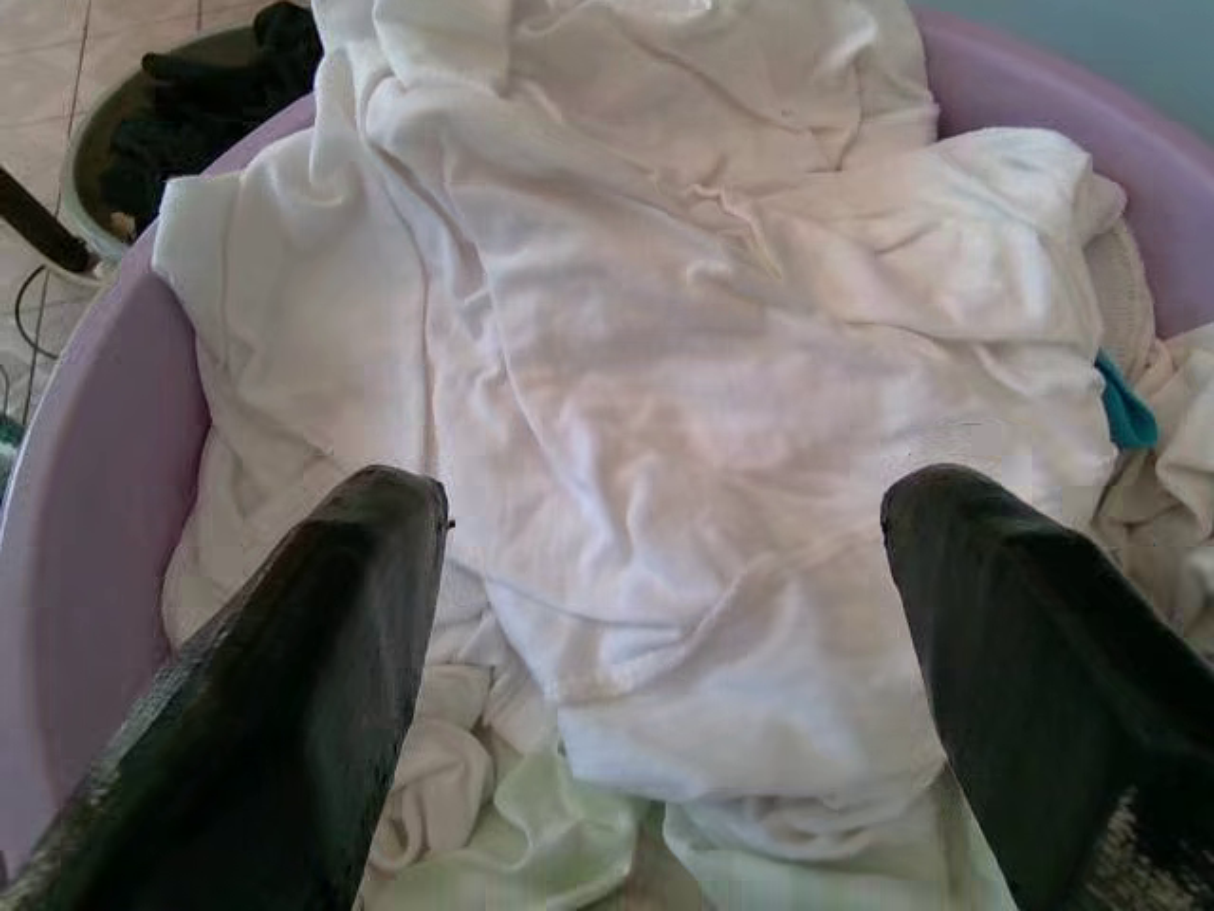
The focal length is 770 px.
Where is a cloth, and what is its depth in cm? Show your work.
Location: (668, 298)
Opposite edges: (213, 430), (1106, 430)
Size in pixels = 1106 - 213 = 893 px
Actual size ≈ 24.2 cm
Distance from the camera = focal length * actual size / size in pixels = 770 * 24.2 / 893 = 20.9 cm
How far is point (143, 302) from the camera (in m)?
0.21
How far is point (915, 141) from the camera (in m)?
0.24
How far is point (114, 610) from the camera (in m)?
0.19
